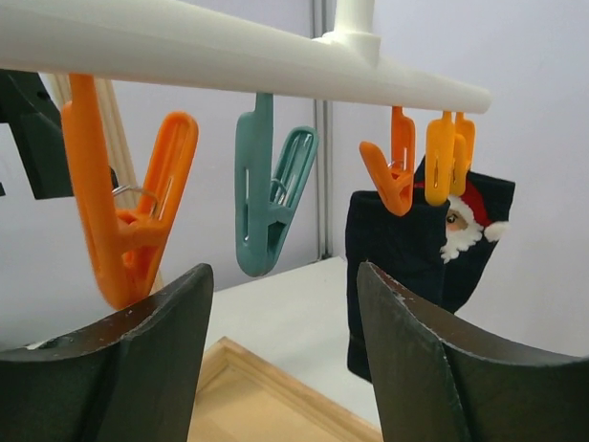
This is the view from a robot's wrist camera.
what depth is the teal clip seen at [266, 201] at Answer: The teal clip seen at [266, 201] sits about 13.0 cm away.
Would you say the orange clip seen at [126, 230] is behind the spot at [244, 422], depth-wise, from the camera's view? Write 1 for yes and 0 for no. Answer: 0
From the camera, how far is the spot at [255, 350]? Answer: Its depth is about 65.1 cm.
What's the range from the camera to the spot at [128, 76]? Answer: Around 8.4 cm.
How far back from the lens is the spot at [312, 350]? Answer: Around 64.7 cm.
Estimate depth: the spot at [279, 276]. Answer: It's roughly 84.1 cm from the lens.
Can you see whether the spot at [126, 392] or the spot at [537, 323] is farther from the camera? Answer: My answer is the spot at [537, 323].
